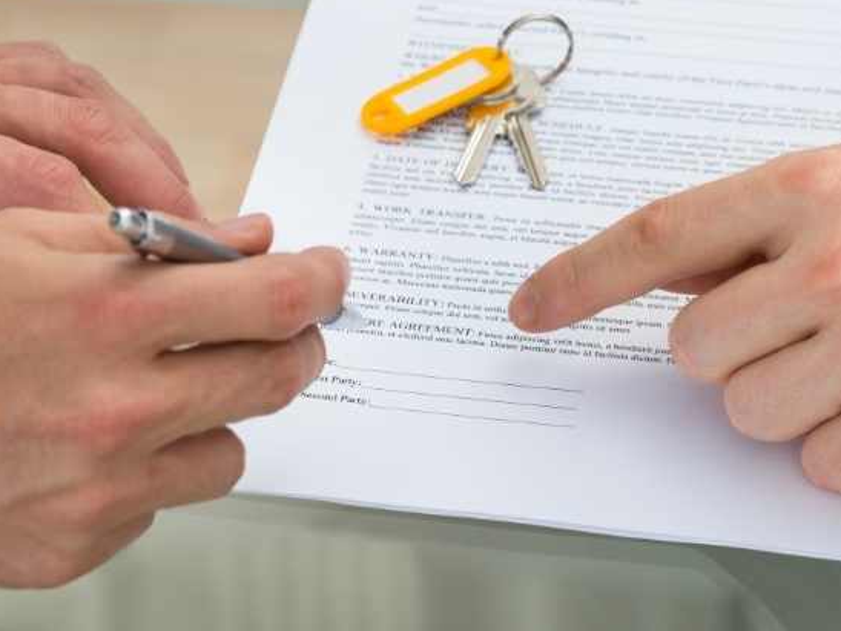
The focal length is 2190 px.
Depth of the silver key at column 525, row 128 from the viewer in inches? about 28.0 inches
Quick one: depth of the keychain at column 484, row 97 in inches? about 28.3 inches
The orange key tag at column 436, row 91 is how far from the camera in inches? about 28.1 inches
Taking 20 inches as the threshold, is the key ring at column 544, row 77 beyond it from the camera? yes
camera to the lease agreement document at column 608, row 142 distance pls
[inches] about 27.8 inches
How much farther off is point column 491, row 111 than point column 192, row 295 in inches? about 6.4 inches
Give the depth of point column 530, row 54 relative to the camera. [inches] about 28.9 inches
